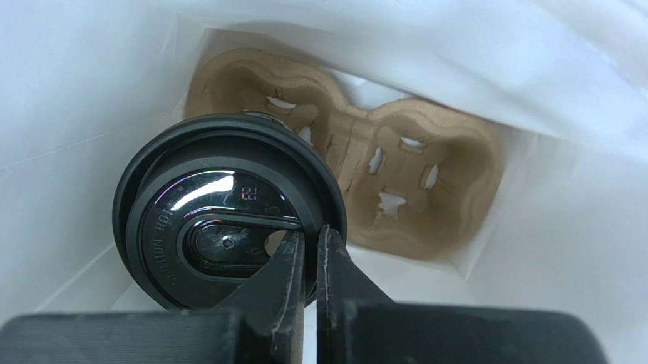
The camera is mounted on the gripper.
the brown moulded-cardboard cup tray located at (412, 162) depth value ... 0.318 meters
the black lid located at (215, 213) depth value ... 0.140 meters
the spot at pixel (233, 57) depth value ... 0.284 meters
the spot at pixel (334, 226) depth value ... 0.154 meters
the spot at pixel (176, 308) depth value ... 0.151 meters
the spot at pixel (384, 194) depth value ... 0.325 meters
